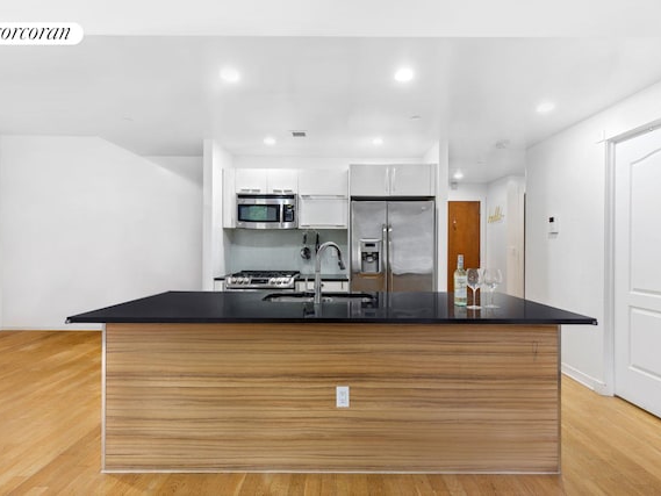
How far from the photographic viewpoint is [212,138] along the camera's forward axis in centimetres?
493

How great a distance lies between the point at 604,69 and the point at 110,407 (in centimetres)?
362

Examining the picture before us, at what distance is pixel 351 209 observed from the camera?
195 inches

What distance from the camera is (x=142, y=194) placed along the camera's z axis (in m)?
5.89

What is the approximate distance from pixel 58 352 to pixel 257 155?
10.7 feet

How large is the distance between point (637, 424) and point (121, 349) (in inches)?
130

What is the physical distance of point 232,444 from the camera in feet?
7.34

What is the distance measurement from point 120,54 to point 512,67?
2.59m

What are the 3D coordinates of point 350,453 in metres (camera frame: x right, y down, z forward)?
(0.10, 1.06, 2.23)

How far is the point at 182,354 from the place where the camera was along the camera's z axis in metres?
2.23

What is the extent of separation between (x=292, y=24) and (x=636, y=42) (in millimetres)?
2014

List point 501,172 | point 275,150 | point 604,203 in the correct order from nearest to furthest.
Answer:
point 604,203 → point 275,150 → point 501,172

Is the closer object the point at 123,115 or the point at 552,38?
the point at 552,38

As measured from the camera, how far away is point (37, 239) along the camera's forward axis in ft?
18.8

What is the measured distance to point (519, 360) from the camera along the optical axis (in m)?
2.22

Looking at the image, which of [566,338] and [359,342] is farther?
[566,338]

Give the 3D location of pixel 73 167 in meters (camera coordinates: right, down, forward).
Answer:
(-3.43, -1.07, 5.78)

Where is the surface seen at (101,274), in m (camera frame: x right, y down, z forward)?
(-3.09, 0.36, 5.84)

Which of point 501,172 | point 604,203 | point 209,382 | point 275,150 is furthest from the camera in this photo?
point 501,172

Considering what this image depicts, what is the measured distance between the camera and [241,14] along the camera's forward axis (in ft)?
8.62

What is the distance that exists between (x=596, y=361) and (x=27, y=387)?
4790 millimetres

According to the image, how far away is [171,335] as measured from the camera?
222cm

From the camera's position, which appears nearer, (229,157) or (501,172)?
(229,157)
